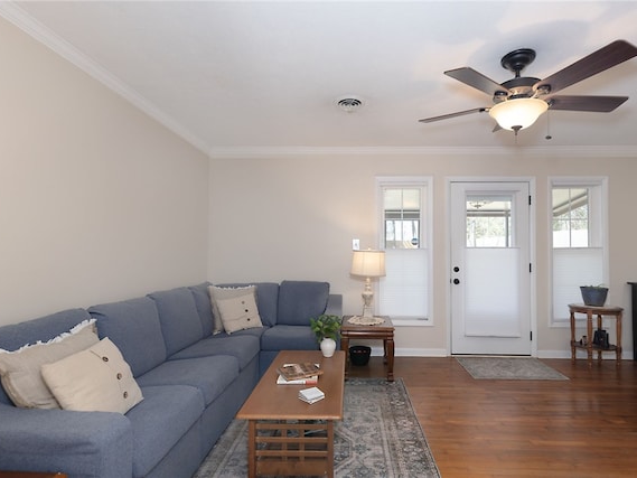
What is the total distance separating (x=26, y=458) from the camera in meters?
1.32

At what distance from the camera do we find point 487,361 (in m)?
4.23

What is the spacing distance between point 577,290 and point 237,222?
427 cm

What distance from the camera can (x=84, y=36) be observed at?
2208 millimetres

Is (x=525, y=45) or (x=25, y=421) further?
(x=525, y=45)

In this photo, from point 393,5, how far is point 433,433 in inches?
107

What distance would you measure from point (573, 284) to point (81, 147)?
17.2ft

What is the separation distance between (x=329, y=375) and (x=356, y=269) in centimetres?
160

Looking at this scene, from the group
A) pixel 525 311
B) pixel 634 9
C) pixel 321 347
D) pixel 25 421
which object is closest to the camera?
pixel 25 421

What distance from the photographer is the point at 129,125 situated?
118 inches

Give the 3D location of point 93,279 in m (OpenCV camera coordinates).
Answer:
(-1.58, 0.28, 2.58)

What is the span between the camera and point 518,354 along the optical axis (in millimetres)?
4384

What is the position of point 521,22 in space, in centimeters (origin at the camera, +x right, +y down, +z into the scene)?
(112, -119, 200)

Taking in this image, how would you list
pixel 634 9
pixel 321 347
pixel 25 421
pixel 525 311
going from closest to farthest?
pixel 25 421 < pixel 634 9 < pixel 321 347 < pixel 525 311

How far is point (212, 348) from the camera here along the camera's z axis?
9.67 feet

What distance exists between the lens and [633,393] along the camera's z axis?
10.7 ft

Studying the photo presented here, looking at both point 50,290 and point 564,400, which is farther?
point 564,400

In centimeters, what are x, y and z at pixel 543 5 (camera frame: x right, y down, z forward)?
(116, -120, 185)

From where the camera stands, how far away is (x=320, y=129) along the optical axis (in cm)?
384

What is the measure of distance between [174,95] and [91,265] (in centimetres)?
151

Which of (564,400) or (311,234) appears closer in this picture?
(564,400)

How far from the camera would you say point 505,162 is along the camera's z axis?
14.6 feet

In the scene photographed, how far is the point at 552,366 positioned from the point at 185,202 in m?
4.45
